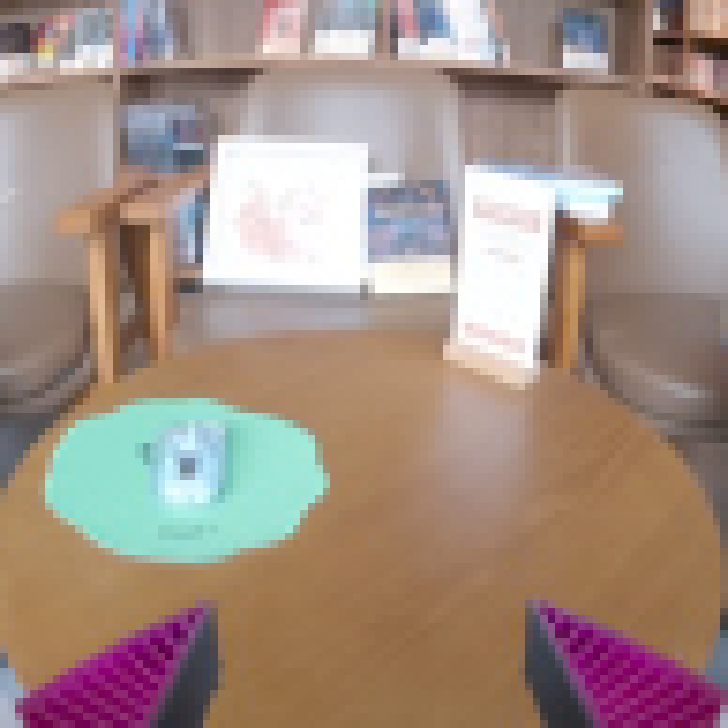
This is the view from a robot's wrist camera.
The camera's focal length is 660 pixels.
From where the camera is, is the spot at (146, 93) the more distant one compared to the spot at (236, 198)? yes
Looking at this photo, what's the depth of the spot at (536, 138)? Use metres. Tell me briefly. The spot at (536, 138) is at a depth of 2.34 meters.
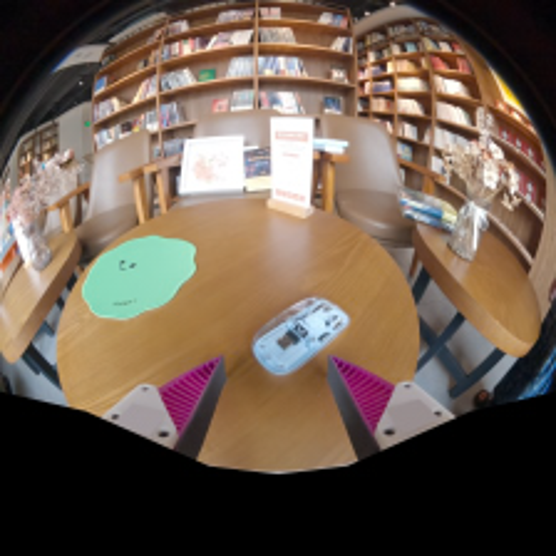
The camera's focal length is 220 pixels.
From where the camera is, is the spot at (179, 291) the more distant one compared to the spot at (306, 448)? yes
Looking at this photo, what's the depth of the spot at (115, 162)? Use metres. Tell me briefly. The spot at (115, 162) is at a depth of 0.81 meters.
